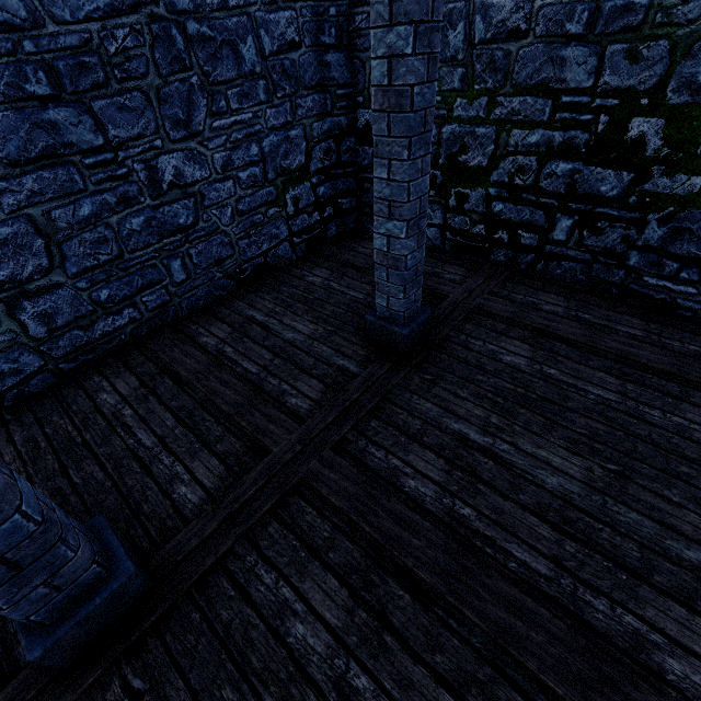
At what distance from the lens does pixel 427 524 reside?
8.02 ft

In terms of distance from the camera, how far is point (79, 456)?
310 cm

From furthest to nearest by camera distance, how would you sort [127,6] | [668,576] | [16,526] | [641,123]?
[641,123] → [127,6] → [668,576] → [16,526]

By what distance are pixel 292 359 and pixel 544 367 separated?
2.64 m

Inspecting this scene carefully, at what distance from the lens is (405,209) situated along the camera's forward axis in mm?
2891

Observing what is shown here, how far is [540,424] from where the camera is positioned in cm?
305

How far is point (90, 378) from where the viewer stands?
3887 millimetres

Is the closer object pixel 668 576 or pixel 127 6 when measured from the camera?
pixel 668 576

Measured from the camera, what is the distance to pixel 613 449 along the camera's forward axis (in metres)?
2.82

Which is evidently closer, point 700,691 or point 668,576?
point 700,691

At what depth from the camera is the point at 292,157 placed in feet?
16.6

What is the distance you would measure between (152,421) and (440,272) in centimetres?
413

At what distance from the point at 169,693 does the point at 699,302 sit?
5718 millimetres

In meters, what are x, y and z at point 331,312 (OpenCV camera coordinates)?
(-0.25, -0.49, 4.55)

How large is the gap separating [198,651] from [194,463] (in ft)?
4.25

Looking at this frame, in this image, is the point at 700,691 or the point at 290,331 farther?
the point at 290,331

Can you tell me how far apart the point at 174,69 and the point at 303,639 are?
507 centimetres

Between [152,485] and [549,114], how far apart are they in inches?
217

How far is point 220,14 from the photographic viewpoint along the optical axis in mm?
3723

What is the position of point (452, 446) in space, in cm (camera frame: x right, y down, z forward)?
(86, 80, 294)

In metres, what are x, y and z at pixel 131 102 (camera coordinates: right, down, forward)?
(-2.15, -2.44, 3.45)

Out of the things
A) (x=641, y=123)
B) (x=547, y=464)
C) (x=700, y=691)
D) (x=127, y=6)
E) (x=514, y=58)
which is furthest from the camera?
(x=514, y=58)

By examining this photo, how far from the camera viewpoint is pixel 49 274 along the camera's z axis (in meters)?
3.48
